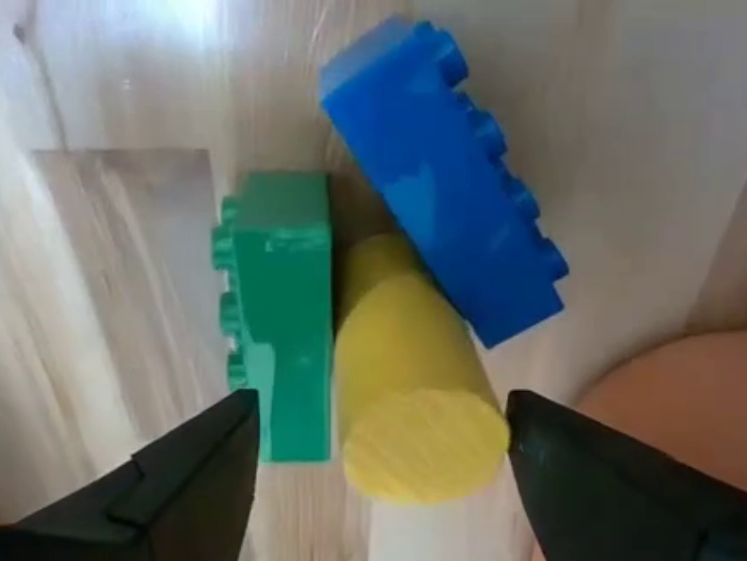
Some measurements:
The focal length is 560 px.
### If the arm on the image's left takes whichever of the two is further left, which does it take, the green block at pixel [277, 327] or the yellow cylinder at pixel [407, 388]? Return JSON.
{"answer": "the green block"}

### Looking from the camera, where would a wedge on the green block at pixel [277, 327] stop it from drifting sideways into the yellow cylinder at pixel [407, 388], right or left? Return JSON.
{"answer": "right"}

